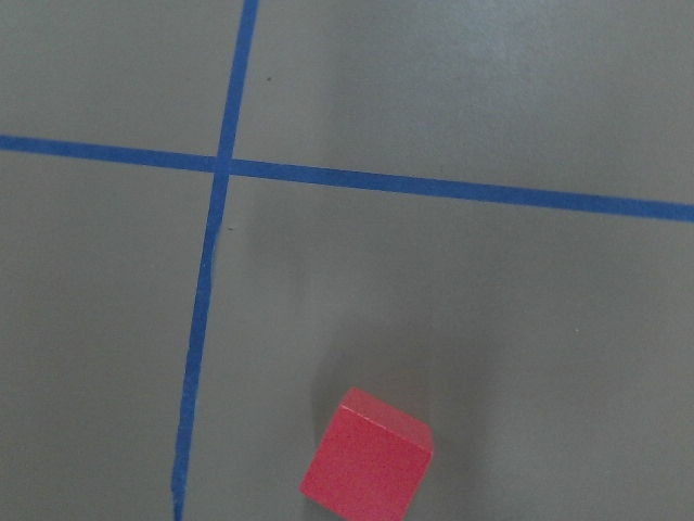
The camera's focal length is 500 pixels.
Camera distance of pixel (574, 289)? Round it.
28 cm
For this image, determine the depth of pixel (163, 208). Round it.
32 cm
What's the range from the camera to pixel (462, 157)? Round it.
30 cm
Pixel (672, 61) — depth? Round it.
28 cm
